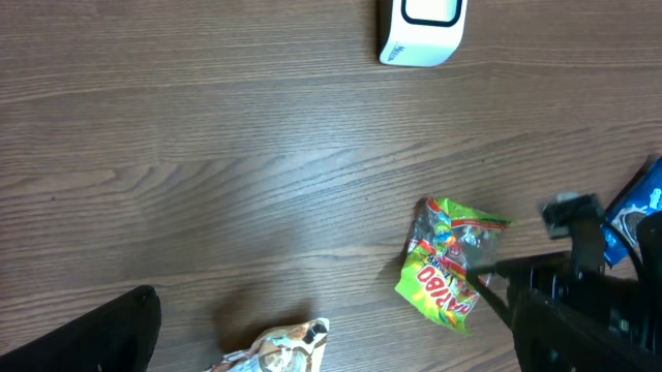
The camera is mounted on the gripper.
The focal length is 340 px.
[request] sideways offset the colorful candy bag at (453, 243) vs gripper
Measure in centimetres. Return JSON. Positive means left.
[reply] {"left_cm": -15.4}
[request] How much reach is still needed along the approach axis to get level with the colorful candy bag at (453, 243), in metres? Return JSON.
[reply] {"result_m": 0.282}
